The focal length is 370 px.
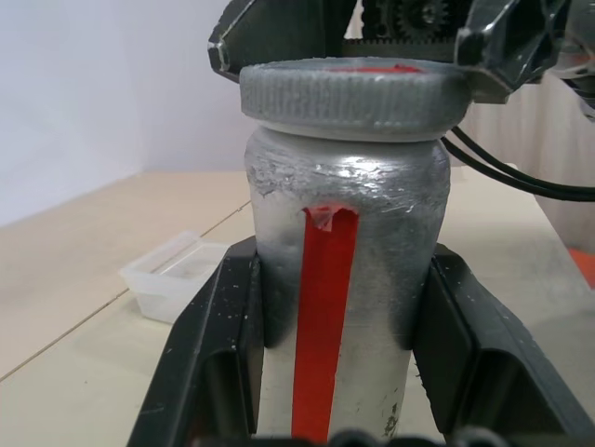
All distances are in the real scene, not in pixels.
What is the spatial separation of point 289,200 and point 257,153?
1.1 centimetres

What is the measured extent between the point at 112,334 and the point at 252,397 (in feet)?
0.87

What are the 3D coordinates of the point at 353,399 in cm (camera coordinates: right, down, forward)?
(1.3, 3.9, 8.2)

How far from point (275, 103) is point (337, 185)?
0.058 ft

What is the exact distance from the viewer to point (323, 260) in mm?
66

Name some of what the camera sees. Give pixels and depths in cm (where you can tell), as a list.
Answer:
- jar (344, 280): 6.7 cm
- box (178, 274)

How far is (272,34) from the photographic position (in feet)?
0.26

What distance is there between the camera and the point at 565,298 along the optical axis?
0.850 feet

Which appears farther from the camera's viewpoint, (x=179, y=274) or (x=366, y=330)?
(x=179, y=274)

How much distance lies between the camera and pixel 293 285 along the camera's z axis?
7.4cm

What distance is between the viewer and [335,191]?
62mm

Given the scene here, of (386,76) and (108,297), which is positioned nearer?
(386,76)

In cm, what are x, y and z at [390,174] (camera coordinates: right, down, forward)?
(1.6, -0.8, 6.2)

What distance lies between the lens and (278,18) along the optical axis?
0.08 meters

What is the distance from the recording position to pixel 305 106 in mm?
60

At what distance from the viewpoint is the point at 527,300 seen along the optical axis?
264mm

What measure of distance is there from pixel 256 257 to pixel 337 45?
7.0 centimetres
